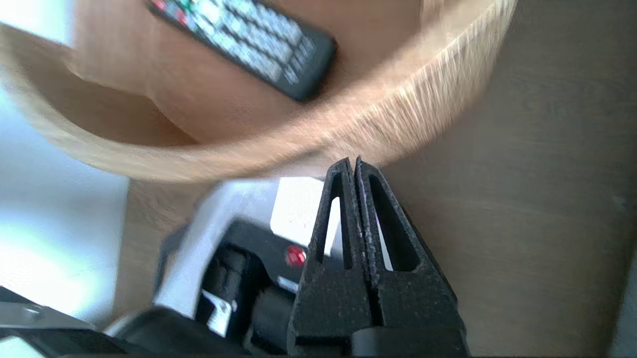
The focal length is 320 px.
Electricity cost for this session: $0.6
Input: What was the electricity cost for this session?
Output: $0.6
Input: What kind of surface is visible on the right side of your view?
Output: It is a dark brown surface that looks like wood.
Input: The remote control @ (249, 44) is it farther from camera than the point at (573, 66)?
Output: no
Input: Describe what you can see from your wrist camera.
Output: My dark gripper fingers reach up from the bottom of the view, with their tips close together. Beyond them is the curved rim of a tan, wooden-looking container with a black remote control inside. Below the rim on the left is a blurry grey and black object with a small red spot, and a dark brown surface fills the right side.
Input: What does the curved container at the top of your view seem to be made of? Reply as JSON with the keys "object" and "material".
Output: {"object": "curved container", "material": "wood"}
